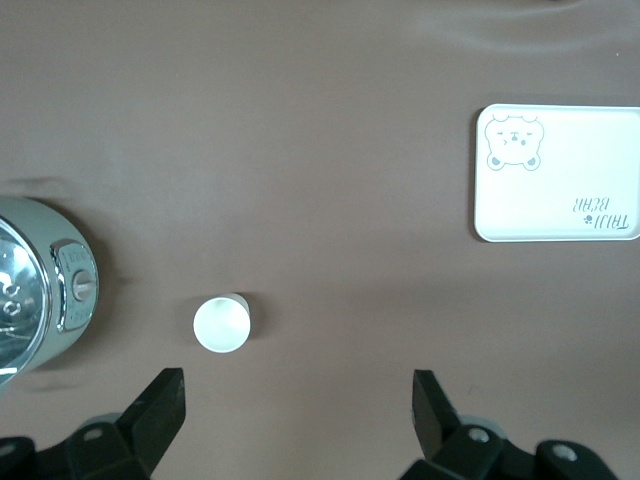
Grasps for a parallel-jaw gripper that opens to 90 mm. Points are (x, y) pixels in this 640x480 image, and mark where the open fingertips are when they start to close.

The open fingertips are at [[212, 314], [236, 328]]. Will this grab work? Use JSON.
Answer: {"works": false, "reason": "too_narrow"}

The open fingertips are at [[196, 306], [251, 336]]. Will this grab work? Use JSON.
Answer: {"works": true}

